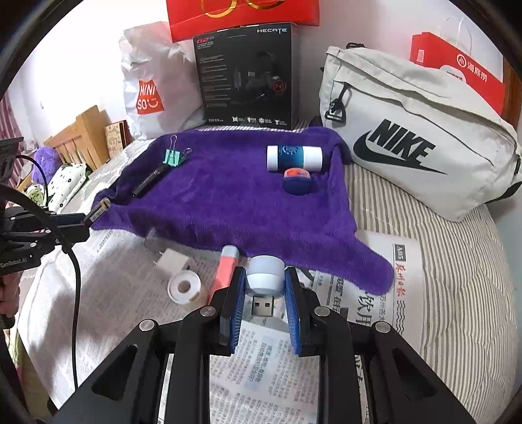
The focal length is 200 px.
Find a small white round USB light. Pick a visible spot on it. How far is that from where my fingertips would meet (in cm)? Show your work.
Where the fingertips would meet: at (267, 277), depth: about 12.9 cm
Small white round USB light: at (263, 282), depth: about 10.5 cm
Ahead = object depth - fingertip depth = 10.5 - 12.9 = -2.4 cm
Right of the fingertips: about -0.2 cm
Down from the fingertips: about -0.4 cm
Distance = sqrt(ahead^2 + right^2 + down^2) = sqrt((-2.4)^2 + (-0.2)^2 + (-0.4)^2) = 2.4 cm
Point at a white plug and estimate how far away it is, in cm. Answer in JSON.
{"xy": [173, 261], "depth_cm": 16.7}
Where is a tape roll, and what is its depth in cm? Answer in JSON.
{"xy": [184, 287], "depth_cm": 14.9}
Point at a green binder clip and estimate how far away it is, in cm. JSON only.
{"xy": [172, 158], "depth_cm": 31.2}
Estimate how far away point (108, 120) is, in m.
0.626
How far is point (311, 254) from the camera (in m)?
0.167
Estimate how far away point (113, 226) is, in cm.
22.9
